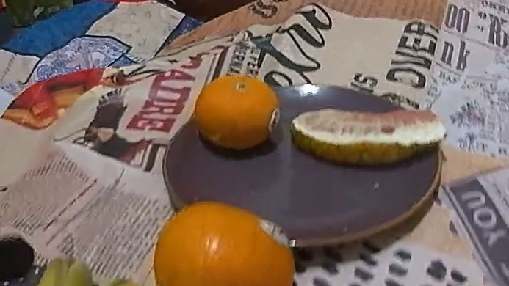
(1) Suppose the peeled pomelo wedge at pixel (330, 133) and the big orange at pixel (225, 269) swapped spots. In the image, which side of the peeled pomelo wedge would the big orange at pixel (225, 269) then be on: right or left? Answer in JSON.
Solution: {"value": "right"}
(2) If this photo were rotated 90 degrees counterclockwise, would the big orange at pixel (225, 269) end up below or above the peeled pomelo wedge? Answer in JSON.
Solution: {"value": "below"}
